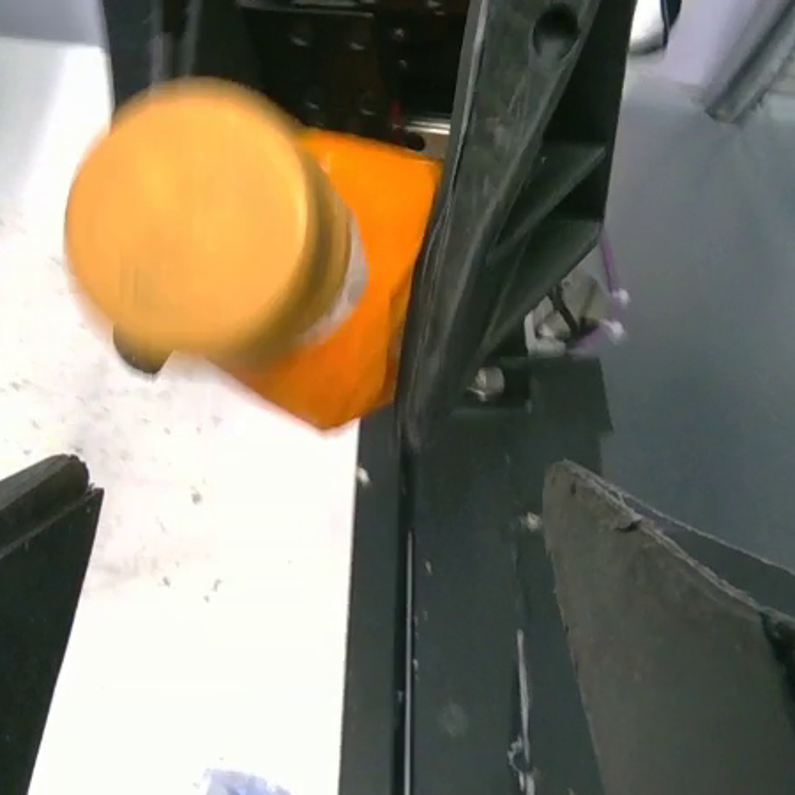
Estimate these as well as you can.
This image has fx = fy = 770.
Right now, the orange bottle at [248, 218] is 0.06 m from the gripper tips.
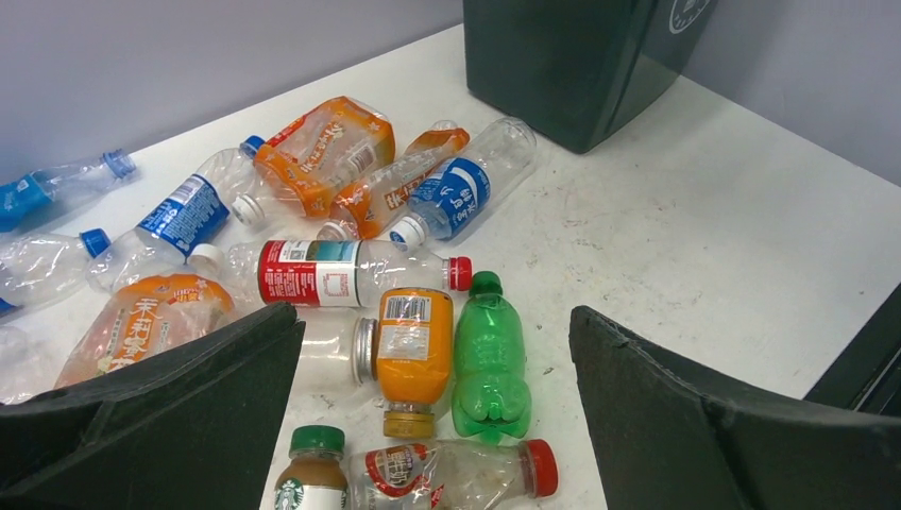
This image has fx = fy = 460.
Right now, the green bottle at [492, 397] is 0.20 m from the gripper tips.
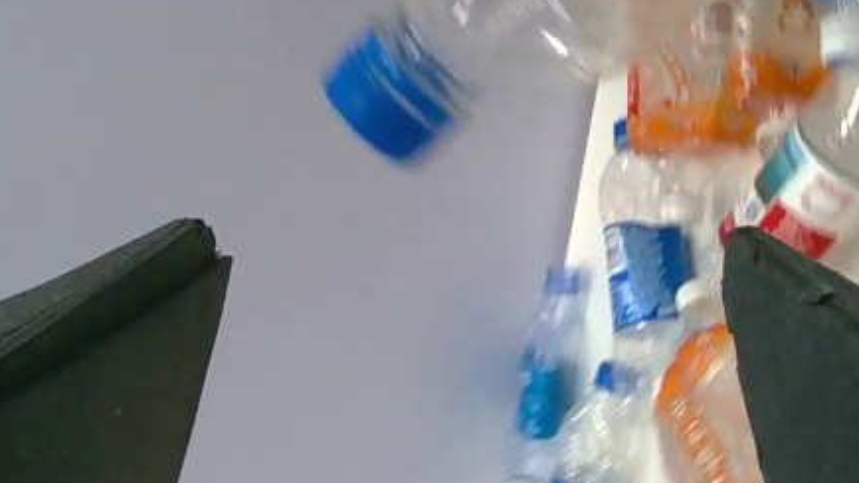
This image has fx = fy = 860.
Right now, the blue cap at [386, 82] is 0.06 m from the gripper tips.
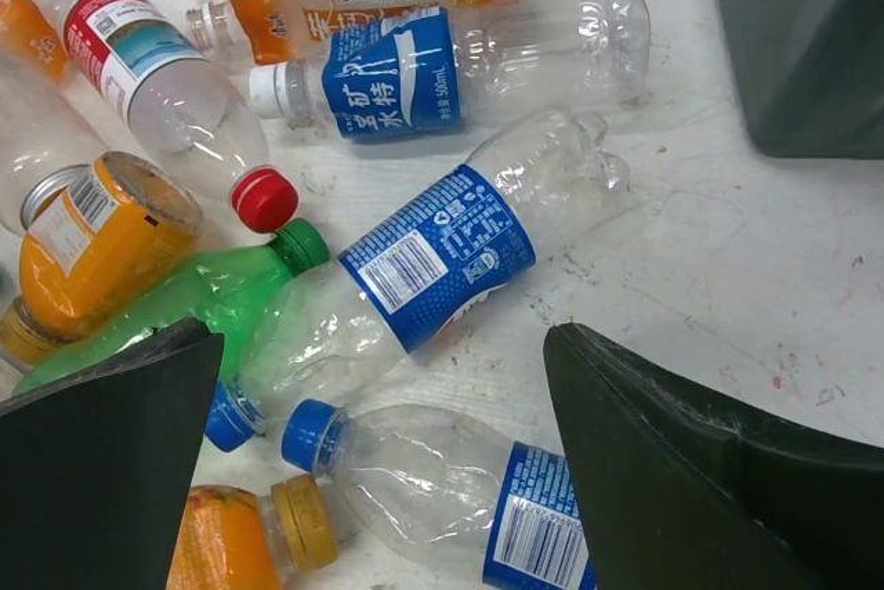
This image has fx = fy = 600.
Right now, the green bottle at [218, 289] is 0.16 m from the gripper tips.
